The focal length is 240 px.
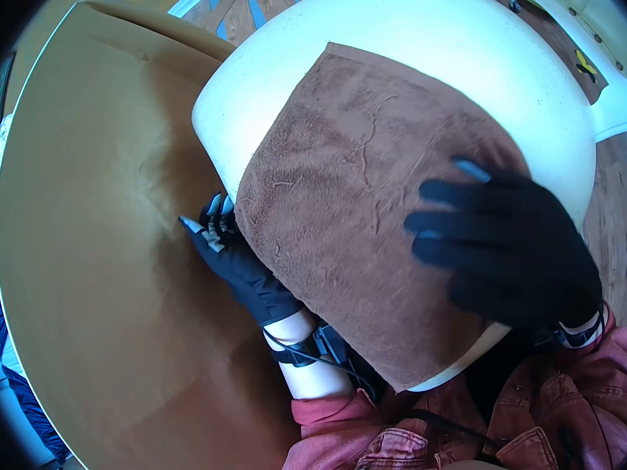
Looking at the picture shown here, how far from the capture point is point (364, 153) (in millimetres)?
192

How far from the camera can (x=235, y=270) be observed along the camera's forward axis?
0.265m

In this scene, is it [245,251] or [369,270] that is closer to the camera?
[369,270]

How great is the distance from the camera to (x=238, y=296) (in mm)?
292

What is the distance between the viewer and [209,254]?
26.3 centimetres

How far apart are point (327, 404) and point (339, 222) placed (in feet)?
0.808

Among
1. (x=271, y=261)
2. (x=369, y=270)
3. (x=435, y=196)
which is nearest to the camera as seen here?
(x=435, y=196)

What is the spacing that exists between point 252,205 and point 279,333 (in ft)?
0.536

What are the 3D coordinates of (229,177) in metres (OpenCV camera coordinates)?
(-0.100, -0.068, 0.267)

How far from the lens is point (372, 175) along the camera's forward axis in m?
0.193

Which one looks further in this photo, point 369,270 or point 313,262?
point 313,262

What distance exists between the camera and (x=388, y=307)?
0.200 m

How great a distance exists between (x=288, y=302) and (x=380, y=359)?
0.128m

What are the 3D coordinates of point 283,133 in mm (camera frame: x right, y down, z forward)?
(-30, -98, 218)

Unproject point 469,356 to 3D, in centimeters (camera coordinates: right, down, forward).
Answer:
(15.9, 12.6, 18.7)

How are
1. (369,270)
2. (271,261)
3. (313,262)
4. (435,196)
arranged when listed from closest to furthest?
(435,196)
(369,270)
(313,262)
(271,261)

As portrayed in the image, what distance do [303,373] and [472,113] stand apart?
1.153ft

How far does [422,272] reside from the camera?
0.181 metres

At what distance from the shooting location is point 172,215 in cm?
29.6

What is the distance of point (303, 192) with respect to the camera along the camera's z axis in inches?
8.58

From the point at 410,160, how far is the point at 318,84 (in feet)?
0.381

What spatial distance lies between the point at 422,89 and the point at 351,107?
0.218ft

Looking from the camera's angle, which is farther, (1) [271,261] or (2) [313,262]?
(1) [271,261]
